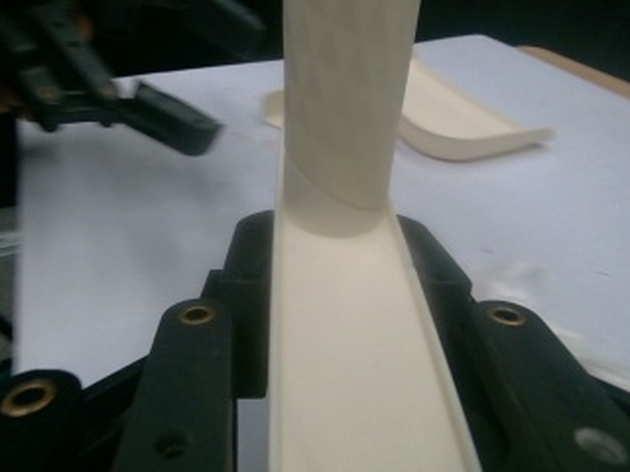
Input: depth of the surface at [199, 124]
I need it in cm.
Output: 18.0 cm
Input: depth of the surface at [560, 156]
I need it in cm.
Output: 31.4 cm
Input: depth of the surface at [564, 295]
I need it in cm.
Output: 21.0 cm
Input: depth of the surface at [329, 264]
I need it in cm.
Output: 8.7 cm
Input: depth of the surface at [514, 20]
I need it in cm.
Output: 128.0 cm
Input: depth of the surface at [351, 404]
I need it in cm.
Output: 6.4 cm
